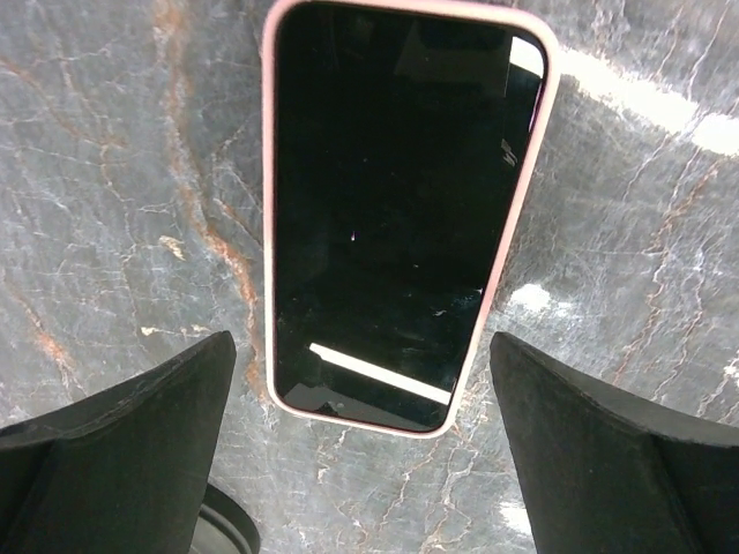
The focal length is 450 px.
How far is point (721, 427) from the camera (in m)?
0.074
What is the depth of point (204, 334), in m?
0.188
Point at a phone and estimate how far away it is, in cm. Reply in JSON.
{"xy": [407, 109], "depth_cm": 12.2}
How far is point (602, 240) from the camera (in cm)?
14.0
